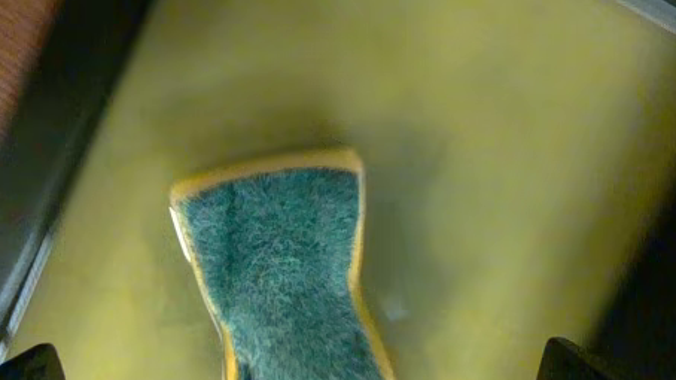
> More than 26cm between the camera and the spot at column 457, row 178? Reply YES or NO.
NO
> Give the 3D distance separating the spot at column 337, row 294 and the spot at column 331, row 64. Give it in cm. Number only.
6.9
> Let me know the depth of the spot at column 337, row 294. Give it in cm. Number only.
13.2
> I'd like the distance from the camera to the spot at column 465, row 325. Give it in cm. Number only.
16.2
